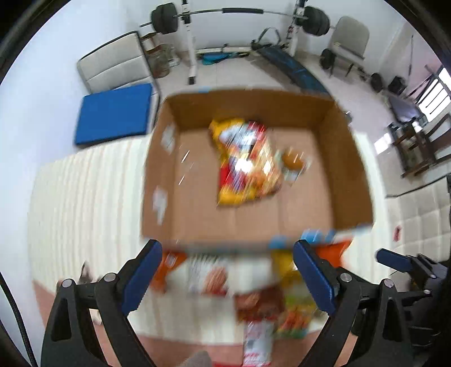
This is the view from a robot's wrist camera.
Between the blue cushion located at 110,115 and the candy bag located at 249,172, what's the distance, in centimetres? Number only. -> 69
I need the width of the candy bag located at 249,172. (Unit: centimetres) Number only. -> 10
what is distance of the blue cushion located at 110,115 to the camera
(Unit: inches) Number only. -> 24
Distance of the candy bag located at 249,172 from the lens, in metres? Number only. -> 0.30
